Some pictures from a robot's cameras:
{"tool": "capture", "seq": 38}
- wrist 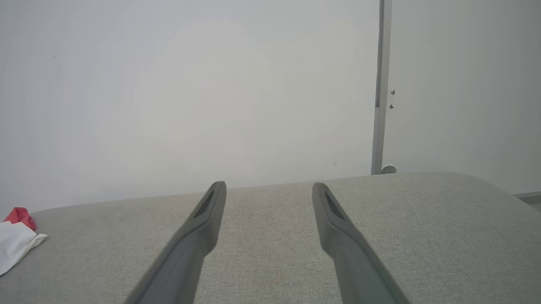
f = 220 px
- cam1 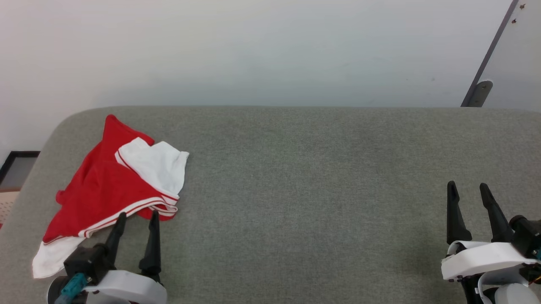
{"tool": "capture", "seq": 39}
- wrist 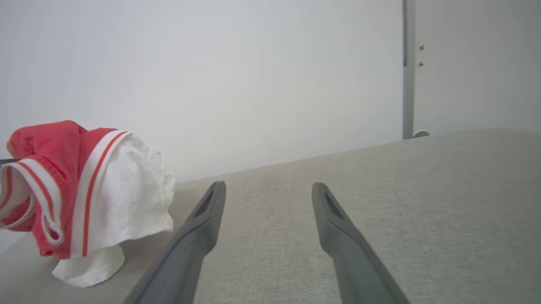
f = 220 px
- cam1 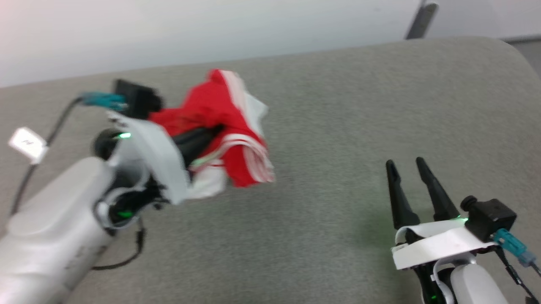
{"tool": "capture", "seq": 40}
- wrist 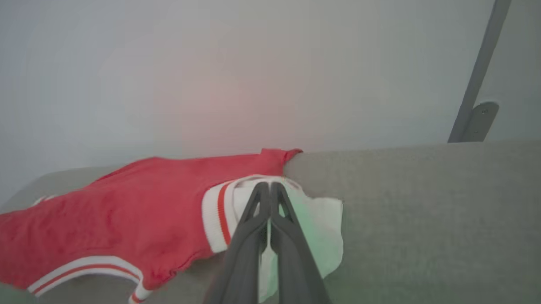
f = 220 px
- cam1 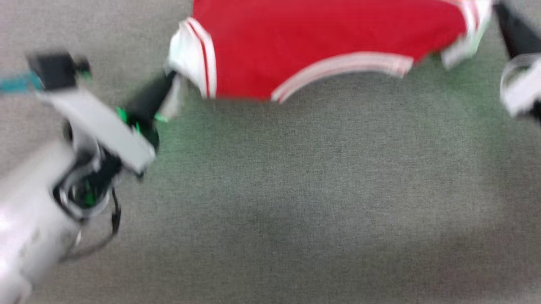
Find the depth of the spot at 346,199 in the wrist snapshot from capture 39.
28.2 centimetres
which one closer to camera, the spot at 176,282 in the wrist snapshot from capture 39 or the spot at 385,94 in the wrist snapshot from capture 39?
the spot at 176,282 in the wrist snapshot from capture 39
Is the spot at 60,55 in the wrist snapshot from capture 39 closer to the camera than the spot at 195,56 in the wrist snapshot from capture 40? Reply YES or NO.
NO
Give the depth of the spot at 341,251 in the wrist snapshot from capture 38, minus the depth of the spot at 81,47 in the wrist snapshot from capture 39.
-42.1 centimetres
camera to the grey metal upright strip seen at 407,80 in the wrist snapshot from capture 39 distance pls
50.7 centimetres
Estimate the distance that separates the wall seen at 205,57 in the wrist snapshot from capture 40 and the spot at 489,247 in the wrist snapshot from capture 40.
40.0 centimetres
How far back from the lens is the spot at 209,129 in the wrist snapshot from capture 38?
56.3 centimetres
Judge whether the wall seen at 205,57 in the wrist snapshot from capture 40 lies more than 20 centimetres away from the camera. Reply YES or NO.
YES
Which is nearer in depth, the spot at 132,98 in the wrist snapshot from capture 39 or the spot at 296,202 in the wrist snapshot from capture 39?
the spot at 296,202 in the wrist snapshot from capture 39
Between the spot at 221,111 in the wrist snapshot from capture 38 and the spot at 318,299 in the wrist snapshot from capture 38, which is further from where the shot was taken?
the spot at 221,111 in the wrist snapshot from capture 38
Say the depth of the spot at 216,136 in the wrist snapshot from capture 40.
46.7 centimetres
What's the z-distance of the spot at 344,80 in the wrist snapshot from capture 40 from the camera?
34.6 centimetres
